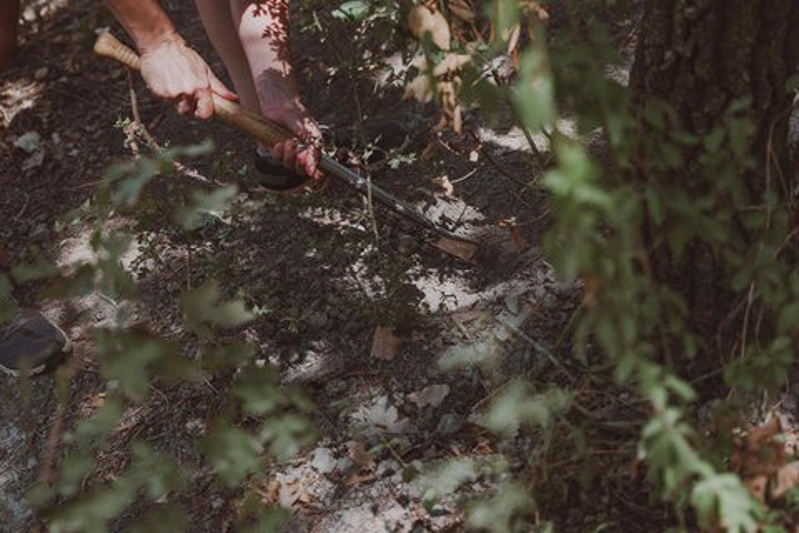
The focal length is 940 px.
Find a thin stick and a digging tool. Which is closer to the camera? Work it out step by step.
Thin stick: at (538, 348), depth ≈ 131.0 cm
Digging tool: at (325, 164), depth ≈ 148.8 cm
Compare the depths: 131.0 < 148.8
Closer to the camera: thin stick
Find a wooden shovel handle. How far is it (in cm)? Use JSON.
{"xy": [218, 102], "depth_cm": 151.8}
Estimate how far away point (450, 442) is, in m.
1.27
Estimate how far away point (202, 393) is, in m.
1.41
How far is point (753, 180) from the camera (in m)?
1.12
